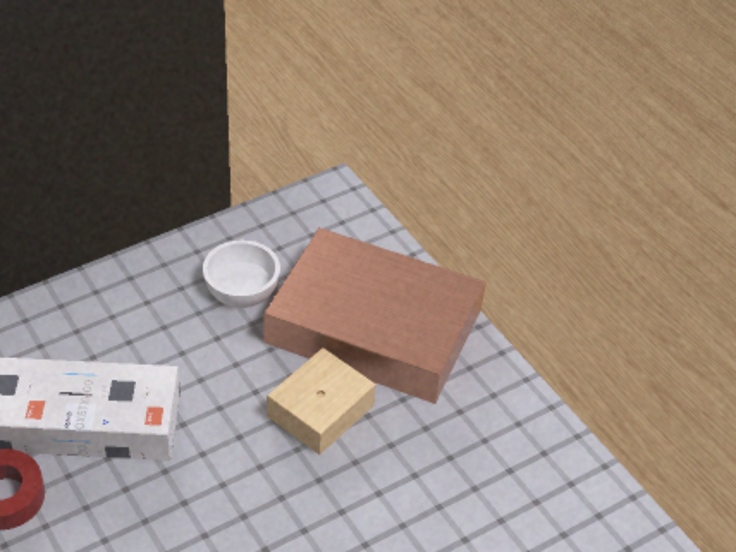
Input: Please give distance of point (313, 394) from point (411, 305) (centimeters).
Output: 12.0
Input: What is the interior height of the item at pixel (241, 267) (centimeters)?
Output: 1.9
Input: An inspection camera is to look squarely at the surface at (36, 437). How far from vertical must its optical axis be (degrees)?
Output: 90
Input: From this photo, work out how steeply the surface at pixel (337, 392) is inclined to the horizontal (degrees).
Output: 0
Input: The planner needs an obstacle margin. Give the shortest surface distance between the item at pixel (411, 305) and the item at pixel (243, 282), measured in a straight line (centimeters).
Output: 1.3
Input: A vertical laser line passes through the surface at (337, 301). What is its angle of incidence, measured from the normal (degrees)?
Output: 0
